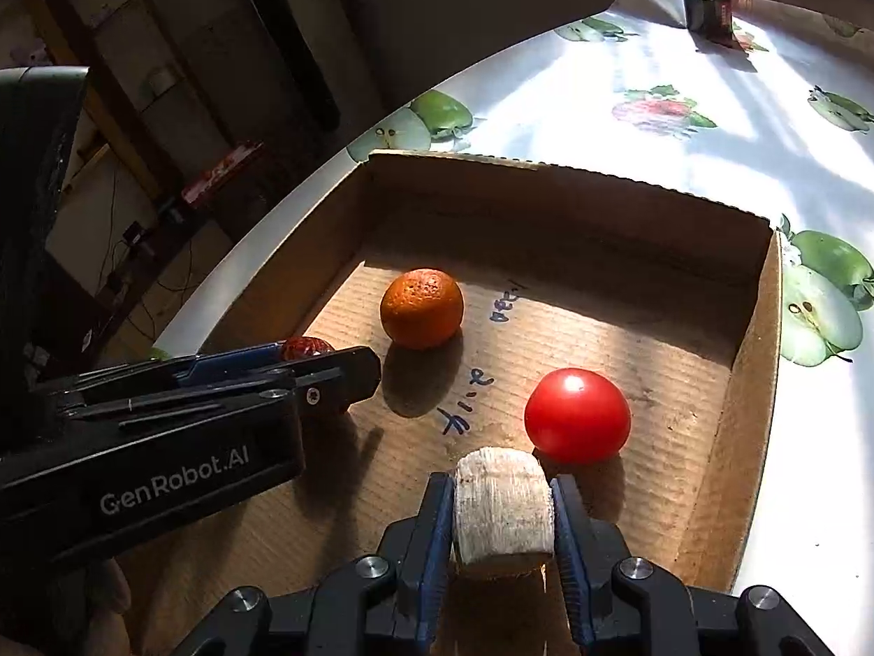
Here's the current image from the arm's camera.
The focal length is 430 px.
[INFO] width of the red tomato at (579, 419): 1.3 inches
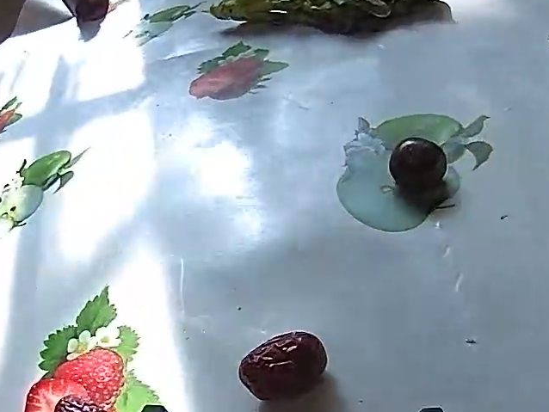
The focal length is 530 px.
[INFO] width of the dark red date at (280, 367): 0.9 inches
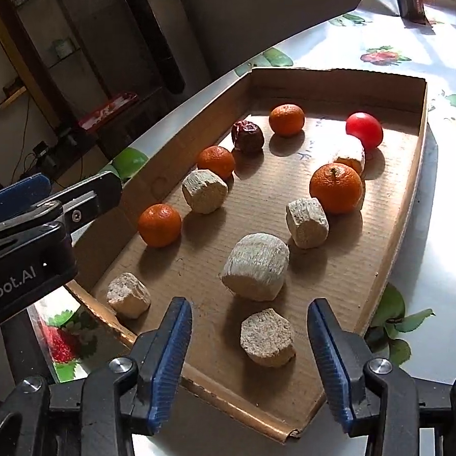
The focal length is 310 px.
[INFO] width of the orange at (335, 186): 1.4 inches
